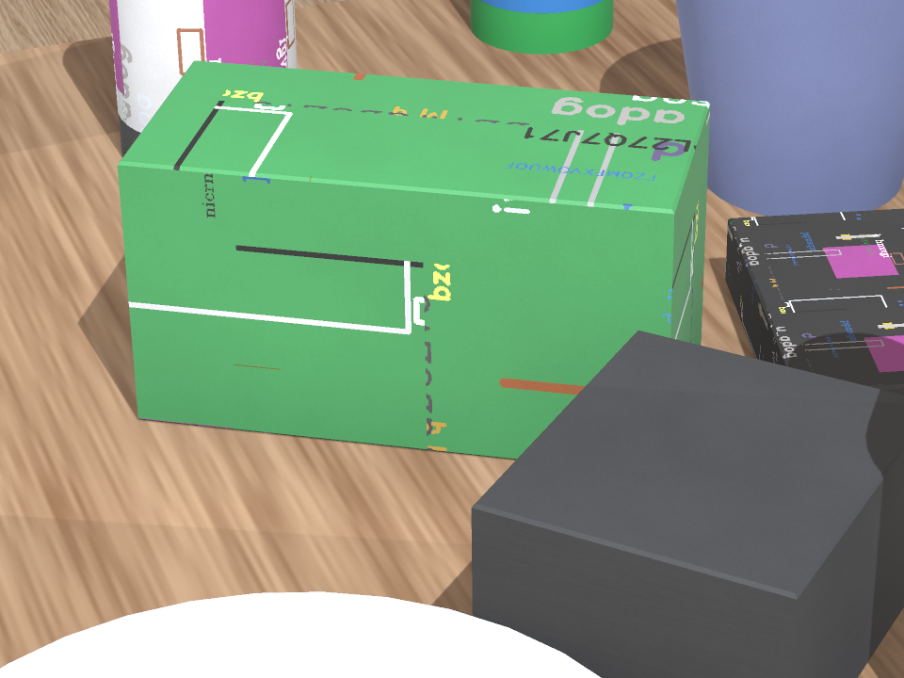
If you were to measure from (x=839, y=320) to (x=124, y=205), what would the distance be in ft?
0.62

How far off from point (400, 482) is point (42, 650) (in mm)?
129

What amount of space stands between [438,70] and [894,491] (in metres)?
0.34

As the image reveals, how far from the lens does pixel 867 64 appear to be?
0.78 meters

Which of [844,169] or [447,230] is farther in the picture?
[844,169]

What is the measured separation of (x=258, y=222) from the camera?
0.68 metres

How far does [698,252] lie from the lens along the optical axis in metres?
0.71

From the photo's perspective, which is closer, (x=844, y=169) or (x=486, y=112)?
(x=486, y=112)

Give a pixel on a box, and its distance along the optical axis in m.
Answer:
(402, 251), 0.671 m

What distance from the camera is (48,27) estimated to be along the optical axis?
115.31 inches

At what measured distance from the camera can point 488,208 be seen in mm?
659

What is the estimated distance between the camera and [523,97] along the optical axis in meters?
0.71

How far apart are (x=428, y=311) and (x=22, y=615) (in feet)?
0.41

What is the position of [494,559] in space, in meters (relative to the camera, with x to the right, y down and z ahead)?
(0.009, 0.048, 0.588)

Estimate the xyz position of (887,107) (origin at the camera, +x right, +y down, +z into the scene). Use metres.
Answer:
(0.127, -0.068, 0.789)

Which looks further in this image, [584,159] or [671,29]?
[671,29]

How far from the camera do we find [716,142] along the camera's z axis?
809mm

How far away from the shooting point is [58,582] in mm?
650
